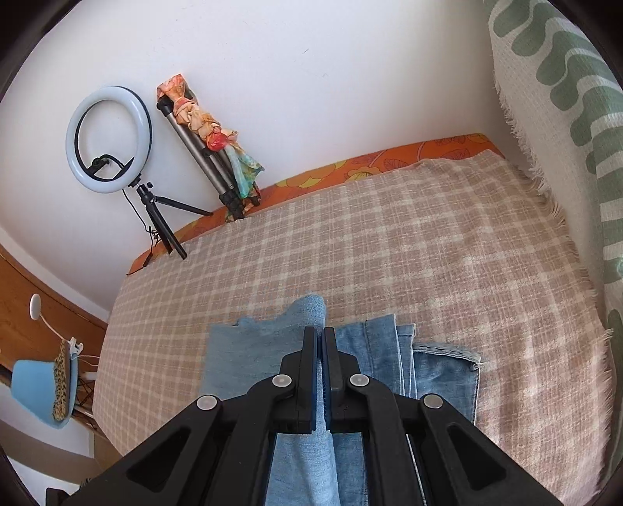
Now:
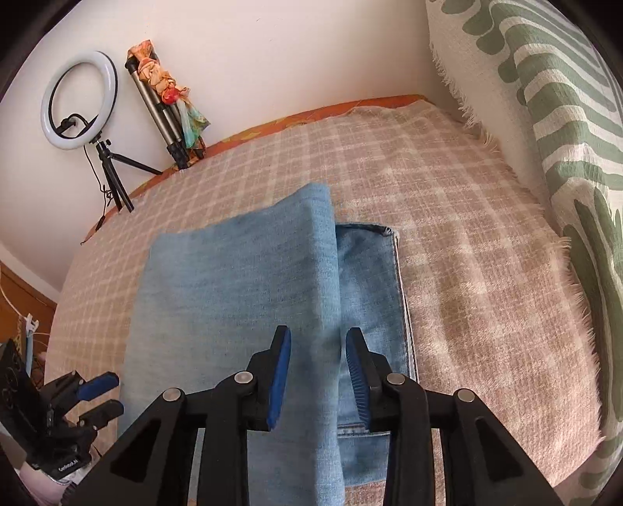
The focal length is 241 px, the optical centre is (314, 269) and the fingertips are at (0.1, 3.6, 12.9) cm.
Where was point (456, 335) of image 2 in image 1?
[507, 431]
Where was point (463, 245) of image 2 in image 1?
[527, 349]
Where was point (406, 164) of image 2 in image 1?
[484, 250]
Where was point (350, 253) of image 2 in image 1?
[439, 378]
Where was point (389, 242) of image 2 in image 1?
[474, 378]
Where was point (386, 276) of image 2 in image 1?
[465, 400]
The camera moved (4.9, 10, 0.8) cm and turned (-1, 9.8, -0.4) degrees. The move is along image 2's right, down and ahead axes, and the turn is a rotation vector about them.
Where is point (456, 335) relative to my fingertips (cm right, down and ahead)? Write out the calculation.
Same point in image 1: (507, 431)
Lens distortion: too large to triangulate
Depth ≈ 15.0 cm
Right of the camera ≈ 10.4 cm
Down from the camera ≈ 4.8 cm
From the fingertips = (right, down, depth) - fingertips = (10.4, 4.8, 15.0) - (0.1, 3.6, 12.9) = (10.3, 1.2, 2.1) cm
Between the fingers? no
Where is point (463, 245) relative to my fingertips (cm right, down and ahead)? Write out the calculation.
Same point in image 1: (527, 349)
Lens distortion: too large to triangulate
Depth ≈ 18.6 cm
Right of the camera ≈ 13.5 cm
Down from the camera ≈ -2.2 cm
From the fingertips = (right, down, depth) - fingertips = (13.5, -2.2, 18.6) - (0.1, 3.6, 12.9) = (13.4, -5.8, 5.7) cm
Between the fingers? no
